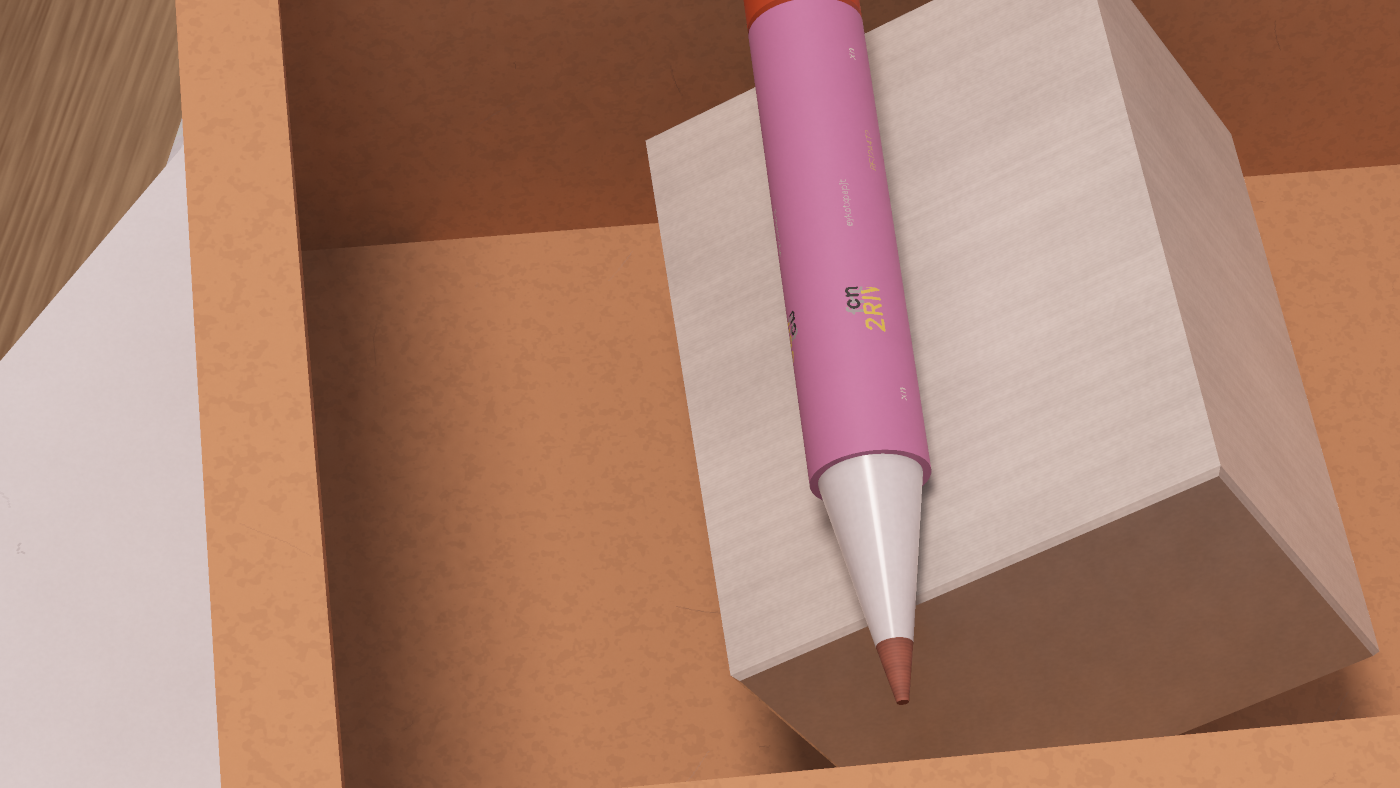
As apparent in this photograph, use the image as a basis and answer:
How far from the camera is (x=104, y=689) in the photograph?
0.537 m

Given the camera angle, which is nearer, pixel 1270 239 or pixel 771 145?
pixel 771 145

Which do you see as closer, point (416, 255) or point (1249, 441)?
point (1249, 441)

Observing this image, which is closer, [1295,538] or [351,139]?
[1295,538]

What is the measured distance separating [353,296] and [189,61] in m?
0.132

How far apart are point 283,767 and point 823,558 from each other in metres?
0.114

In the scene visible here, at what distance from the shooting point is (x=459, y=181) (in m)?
0.576

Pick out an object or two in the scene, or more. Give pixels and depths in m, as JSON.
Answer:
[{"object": "marker", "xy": [845, 303], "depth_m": 0.480}]

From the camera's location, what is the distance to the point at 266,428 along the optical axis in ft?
1.365

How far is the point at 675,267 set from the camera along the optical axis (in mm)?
524

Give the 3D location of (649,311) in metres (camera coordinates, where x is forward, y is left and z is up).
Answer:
(0.579, 0.008, 0.013)

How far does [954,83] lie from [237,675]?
0.533ft

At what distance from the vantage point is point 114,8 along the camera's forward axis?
164.4 cm

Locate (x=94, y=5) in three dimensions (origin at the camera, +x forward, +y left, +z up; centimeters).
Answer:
(164.5, 26.6, 17.1)

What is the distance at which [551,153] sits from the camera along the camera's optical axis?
22.59 inches

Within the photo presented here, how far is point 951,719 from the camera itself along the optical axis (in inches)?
19.57

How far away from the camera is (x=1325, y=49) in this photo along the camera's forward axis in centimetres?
57.8

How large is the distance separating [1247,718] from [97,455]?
0.574 ft
